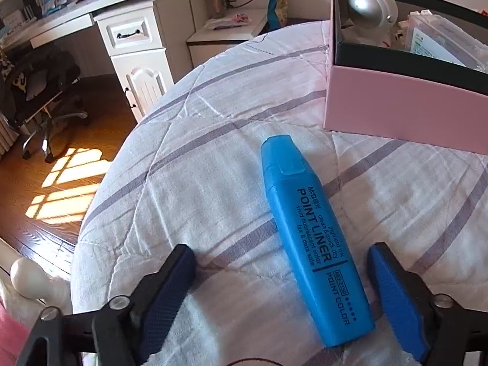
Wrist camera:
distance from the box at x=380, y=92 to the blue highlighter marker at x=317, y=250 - 9.6 cm
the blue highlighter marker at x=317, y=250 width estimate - 2.4 cm
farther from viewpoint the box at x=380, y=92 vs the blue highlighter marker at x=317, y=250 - The box
